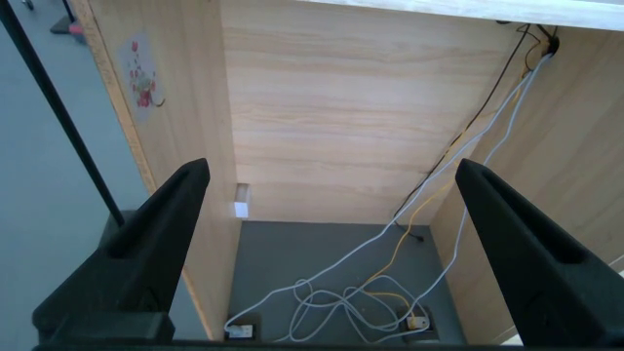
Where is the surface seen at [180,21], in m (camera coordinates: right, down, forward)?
(-0.167, -0.209, 0.417)

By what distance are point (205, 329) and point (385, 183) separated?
678 millimetres

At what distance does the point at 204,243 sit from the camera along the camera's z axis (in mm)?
625

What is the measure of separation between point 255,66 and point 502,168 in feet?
2.27

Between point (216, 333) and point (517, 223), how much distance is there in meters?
0.85

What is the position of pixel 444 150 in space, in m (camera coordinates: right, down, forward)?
(0.396, -0.108, 0.995)

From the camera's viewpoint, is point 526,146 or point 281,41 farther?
point 526,146

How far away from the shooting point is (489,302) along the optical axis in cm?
92.7

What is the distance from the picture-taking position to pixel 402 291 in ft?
3.58

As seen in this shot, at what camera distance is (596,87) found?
64.9 centimetres

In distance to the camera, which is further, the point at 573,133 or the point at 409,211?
the point at 409,211

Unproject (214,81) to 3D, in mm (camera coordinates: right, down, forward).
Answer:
(-192, -207, 648)

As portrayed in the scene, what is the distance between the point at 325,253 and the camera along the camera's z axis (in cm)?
114.4

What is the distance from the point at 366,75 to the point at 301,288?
67.0 centimetres

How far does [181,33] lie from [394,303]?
0.96 metres

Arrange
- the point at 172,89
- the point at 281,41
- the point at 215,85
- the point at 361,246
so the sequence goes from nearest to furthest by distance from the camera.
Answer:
the point at 172,89
the point at 215,85
the point at 281,41
the point at 361,246

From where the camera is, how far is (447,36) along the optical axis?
749mm

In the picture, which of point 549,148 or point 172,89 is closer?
point 172,89

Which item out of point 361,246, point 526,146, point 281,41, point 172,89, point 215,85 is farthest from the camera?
point 361,246

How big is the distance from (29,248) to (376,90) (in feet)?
3.68

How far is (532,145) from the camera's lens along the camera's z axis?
2.595ft

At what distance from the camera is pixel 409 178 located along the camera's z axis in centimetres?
107.6

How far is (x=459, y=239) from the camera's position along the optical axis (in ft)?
3.50
